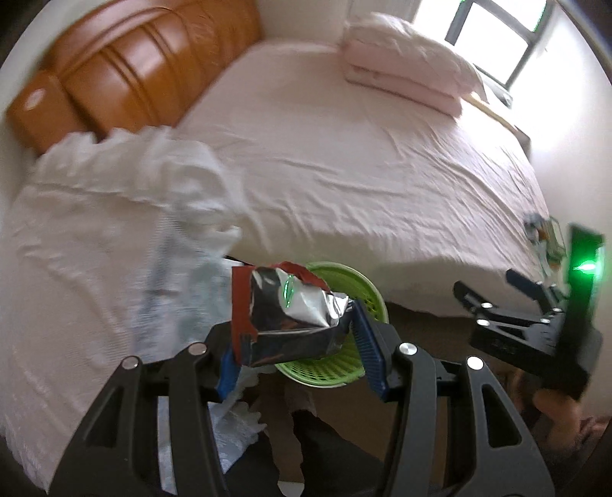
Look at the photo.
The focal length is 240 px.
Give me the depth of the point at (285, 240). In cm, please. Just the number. 56.7
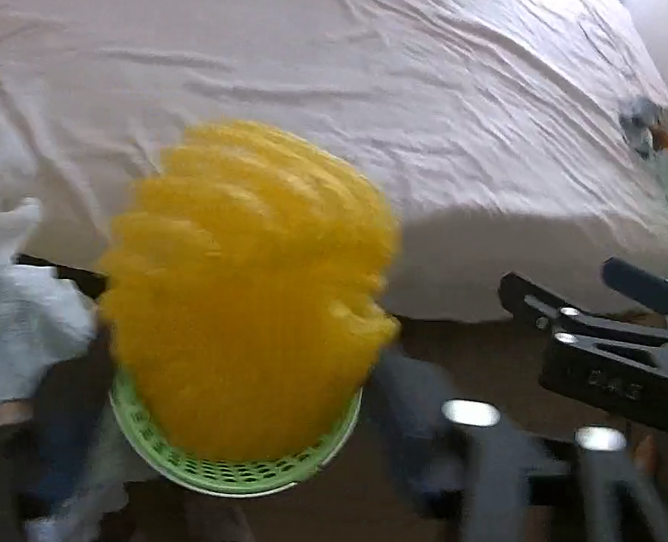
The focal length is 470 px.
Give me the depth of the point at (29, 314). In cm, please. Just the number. 29.7
